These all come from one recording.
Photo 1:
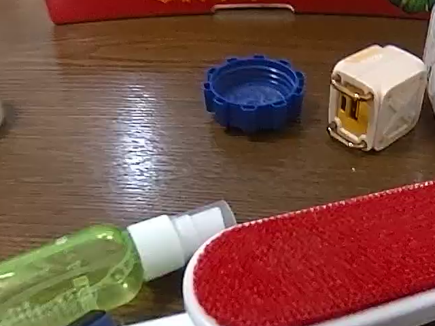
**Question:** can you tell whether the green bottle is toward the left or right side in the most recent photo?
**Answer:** left

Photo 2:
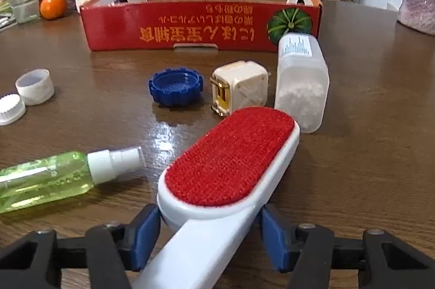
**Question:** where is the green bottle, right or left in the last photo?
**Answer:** left

